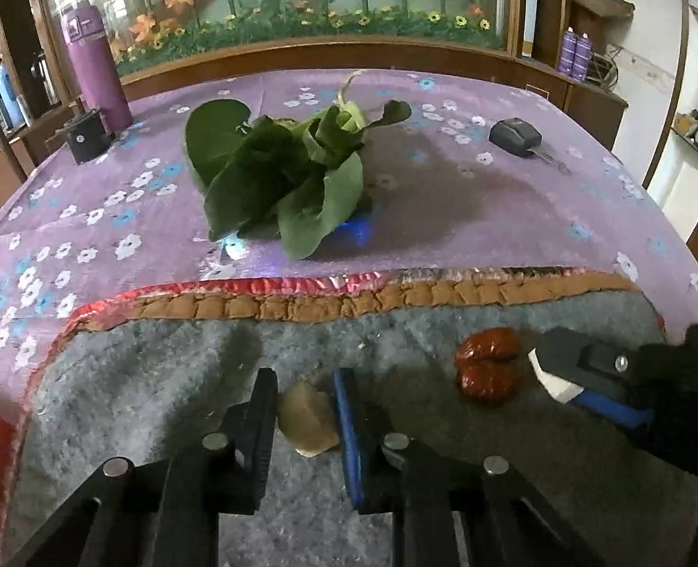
Distance of the spot at <106, 274> relative to the spot at <88, 450>? (in mm) Answer in a sentence.
The distance of the spot at <88, 450> from the spot at <106, 274> is about 126 mm.
Which would the camera see as farther away: the spot at <363, 267> or the spot at <88, 450>? Answer in a sentence.
In this photo, of the spot at <363, 267> and the spot at <88, 450>, the more distant one is the spot at <363, 267>.
Please verify whether the lens is less than 270 mm from the spot at <501, 425>. (Y/N)
Y
